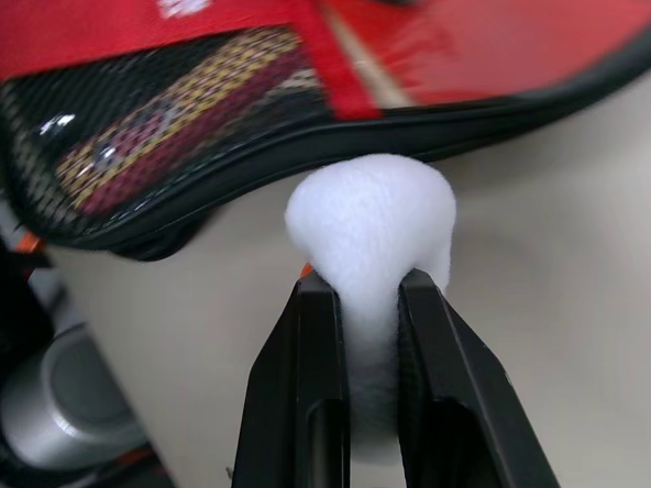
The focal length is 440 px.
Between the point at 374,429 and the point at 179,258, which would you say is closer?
the point at 374,429

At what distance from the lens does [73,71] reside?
156 millimetres

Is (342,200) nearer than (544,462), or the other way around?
(544,462)

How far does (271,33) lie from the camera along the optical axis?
14.3cm

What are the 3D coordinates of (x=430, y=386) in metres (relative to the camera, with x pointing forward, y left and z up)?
(0.062, -0.015, -0.020)

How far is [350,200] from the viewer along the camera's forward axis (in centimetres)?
8.1

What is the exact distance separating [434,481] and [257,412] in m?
0.029

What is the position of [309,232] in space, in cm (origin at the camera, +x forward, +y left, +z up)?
(8.4, 0.3, 0.2)

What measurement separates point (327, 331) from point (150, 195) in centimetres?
10.5

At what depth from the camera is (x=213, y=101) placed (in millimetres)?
143

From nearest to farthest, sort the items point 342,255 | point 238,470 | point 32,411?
point 238,470
point 342,255
point 32,411

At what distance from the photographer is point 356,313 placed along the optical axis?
0.076 meters

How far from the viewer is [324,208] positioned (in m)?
0.082

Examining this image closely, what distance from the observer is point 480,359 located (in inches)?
2.62

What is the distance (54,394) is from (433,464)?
0.966 ft

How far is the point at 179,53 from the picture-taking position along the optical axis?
0.487 ft

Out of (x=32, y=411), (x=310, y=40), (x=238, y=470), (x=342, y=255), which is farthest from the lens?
(x=32, y=411)

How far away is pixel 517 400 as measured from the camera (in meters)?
0.062

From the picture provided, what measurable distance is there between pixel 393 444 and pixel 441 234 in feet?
0.133

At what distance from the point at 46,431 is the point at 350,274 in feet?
0.977

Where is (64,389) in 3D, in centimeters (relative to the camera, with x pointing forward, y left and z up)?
(28.0, 17.2, -9.6)

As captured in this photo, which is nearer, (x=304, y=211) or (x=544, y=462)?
(x=544, y=462)

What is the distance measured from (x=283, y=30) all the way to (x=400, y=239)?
99mm
